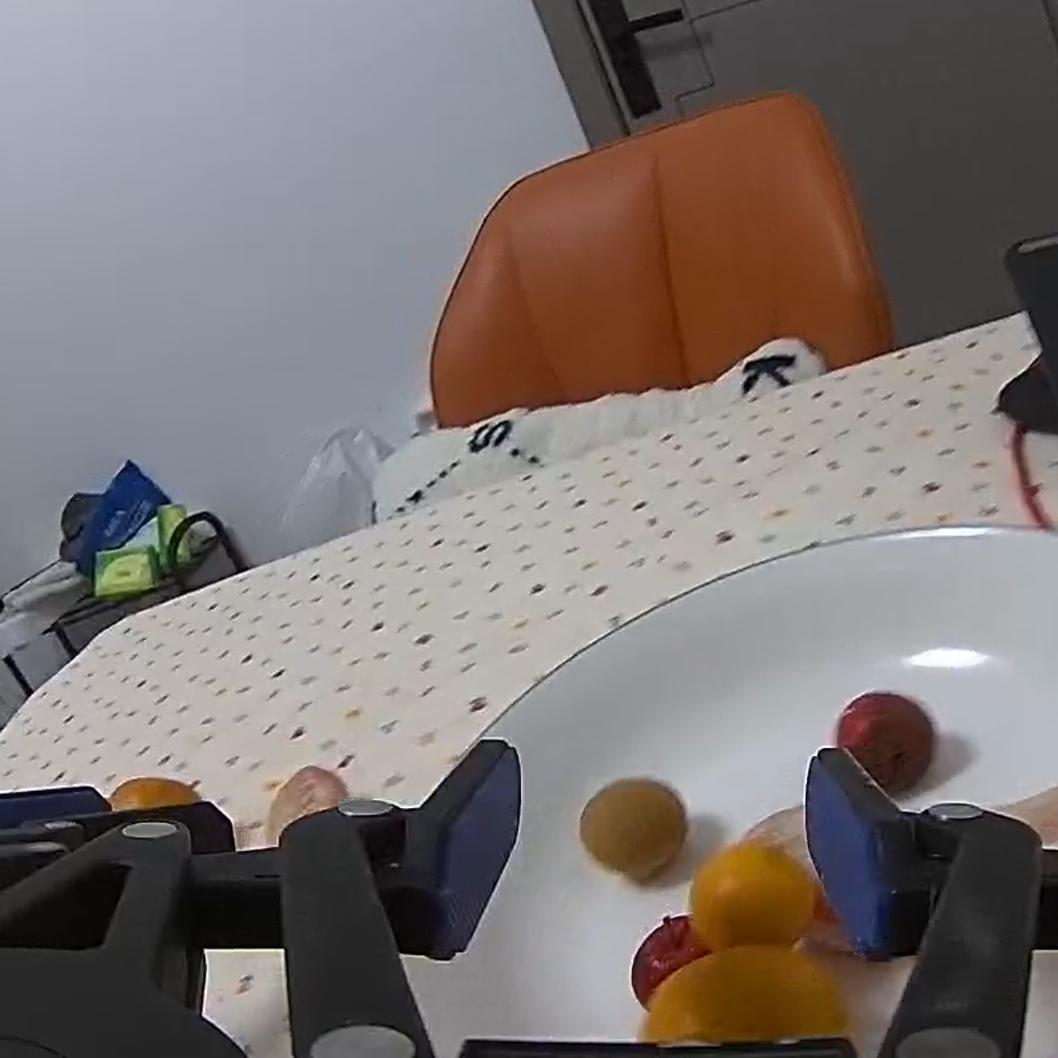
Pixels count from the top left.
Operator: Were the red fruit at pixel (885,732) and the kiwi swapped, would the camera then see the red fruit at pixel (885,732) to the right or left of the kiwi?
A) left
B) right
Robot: A
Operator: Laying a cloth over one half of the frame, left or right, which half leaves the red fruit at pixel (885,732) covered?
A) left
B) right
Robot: B
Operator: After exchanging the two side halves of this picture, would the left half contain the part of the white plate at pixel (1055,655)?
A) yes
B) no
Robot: A
